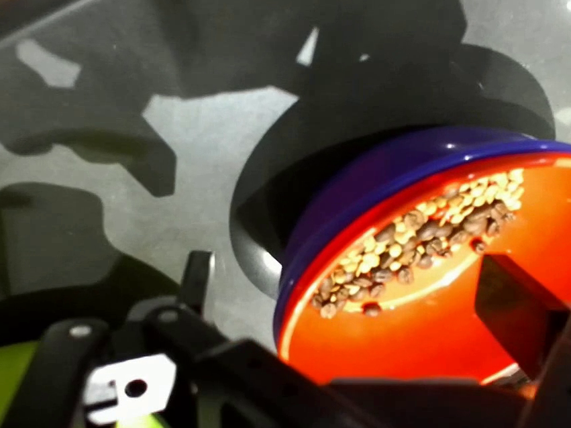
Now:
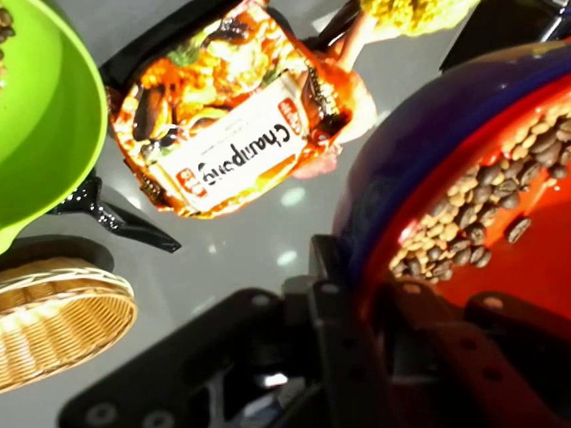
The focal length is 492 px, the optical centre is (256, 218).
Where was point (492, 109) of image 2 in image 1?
moved
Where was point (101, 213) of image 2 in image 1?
out of view
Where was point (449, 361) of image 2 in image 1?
on the gripper
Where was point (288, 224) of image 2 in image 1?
out of view
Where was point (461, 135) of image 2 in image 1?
moved
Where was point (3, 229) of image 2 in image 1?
out of view
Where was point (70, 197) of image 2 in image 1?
out of view
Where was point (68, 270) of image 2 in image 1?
out of view
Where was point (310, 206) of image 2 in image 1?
out of view
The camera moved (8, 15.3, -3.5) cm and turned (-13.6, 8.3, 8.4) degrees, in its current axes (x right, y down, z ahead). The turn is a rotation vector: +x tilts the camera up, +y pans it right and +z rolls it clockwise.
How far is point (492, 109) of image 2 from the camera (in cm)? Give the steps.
Match in image 1: it moved, so can't triangulate
Depth ≈ 11.7 cm
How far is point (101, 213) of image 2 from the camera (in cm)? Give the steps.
Match in image 1: out of view, so can't triangulate
Depth ≈ 45.7 cm
